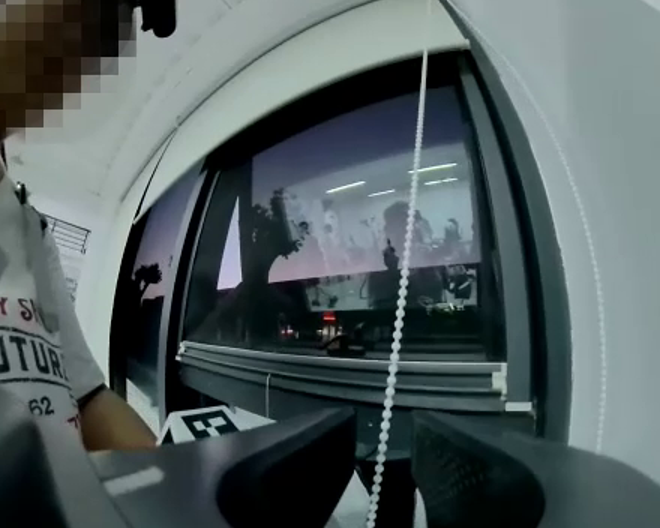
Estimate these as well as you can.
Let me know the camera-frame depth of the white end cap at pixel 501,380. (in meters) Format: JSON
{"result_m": 0.194}

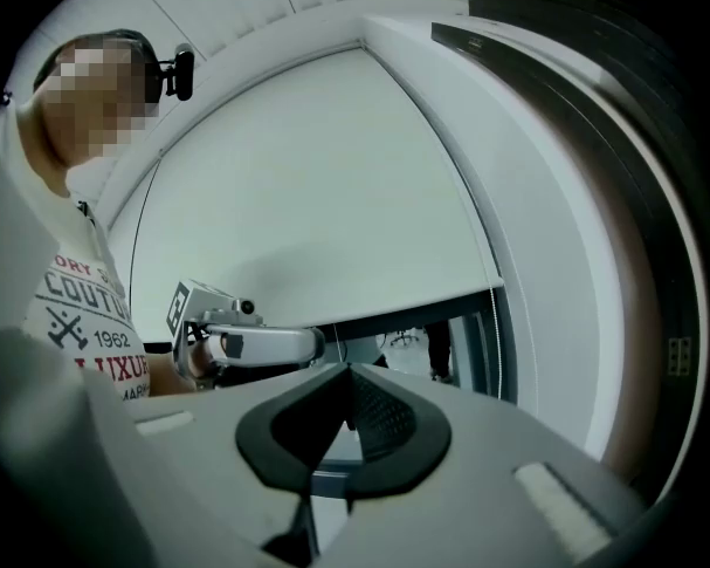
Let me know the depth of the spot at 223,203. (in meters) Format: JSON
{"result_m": 0.427}

